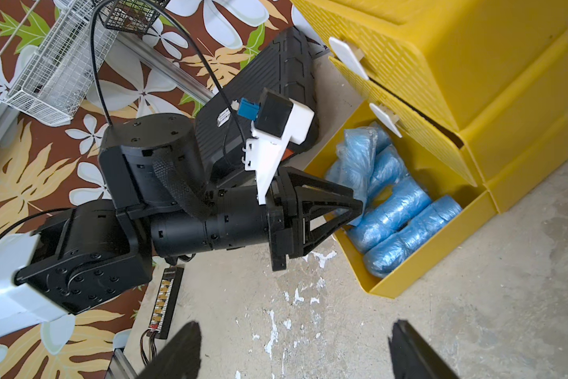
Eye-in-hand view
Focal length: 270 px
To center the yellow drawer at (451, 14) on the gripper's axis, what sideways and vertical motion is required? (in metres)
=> Go 0.065 metres to the right and 0.096 metres up.
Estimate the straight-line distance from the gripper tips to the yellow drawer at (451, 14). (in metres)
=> 0.134 metres away.
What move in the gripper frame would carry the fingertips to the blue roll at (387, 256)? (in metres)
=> In the gripper's own frame, the offset from the fingertips to the blue roll at (387, 256) is 0.096 metres to the right, 0.101 metres down and 0.158 metres forward.
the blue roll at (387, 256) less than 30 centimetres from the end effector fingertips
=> yes
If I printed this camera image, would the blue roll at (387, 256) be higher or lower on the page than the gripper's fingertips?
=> The blue roll at (387, 256) is higher in the camera image.
